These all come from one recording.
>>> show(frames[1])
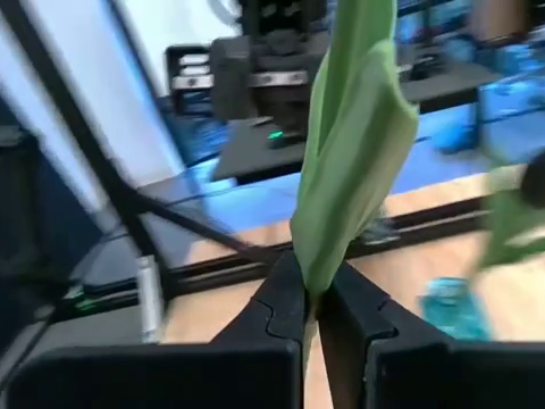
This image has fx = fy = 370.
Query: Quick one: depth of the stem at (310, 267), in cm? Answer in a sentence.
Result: The depth is 8.9 centimetres.
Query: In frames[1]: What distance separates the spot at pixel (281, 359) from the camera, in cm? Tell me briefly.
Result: Depth: 3.4 centimetres.
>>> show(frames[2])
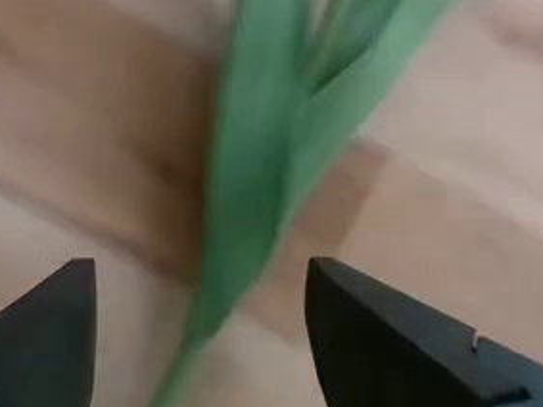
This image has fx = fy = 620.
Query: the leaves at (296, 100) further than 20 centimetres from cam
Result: nope
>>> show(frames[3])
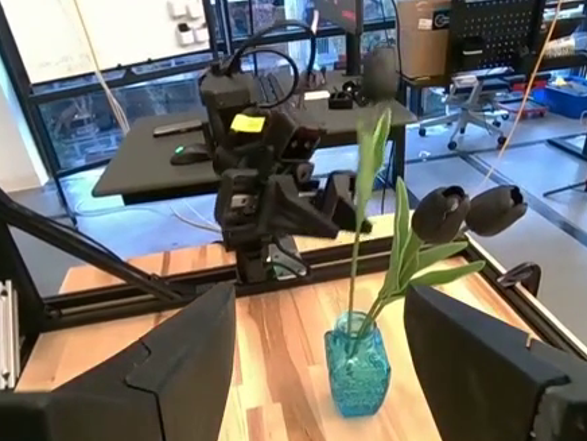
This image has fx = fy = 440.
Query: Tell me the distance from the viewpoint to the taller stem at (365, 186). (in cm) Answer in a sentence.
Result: I'd estimate 37.5 centimetres.
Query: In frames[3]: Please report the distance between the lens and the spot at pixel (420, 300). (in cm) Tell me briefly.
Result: Looks like 9.7 centimetres.
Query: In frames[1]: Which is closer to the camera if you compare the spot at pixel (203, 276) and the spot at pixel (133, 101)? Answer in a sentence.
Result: It's the spot at pixel (203, 276).
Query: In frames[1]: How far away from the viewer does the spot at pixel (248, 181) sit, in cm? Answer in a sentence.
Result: It's 106.5 centimetres away.
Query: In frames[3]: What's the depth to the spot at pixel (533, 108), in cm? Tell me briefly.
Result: Roughly 379.9 centimetres.
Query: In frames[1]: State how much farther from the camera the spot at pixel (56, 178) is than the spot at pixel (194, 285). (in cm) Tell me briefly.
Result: About 200.2 centimetres further away.
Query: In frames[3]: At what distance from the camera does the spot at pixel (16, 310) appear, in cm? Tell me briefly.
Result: Maybe 64.5 centimetres.
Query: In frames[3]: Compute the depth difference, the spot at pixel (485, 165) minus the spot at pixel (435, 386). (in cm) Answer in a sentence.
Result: I'd say 306.5 centimetres.
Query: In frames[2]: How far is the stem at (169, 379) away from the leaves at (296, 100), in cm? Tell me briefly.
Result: Approximately 6.0 centimetres.
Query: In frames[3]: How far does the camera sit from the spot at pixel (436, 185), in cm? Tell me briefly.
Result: Approximately 293.7 centimetres.
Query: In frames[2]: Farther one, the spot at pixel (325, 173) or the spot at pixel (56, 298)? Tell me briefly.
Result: the spot at pixel (325, 173)
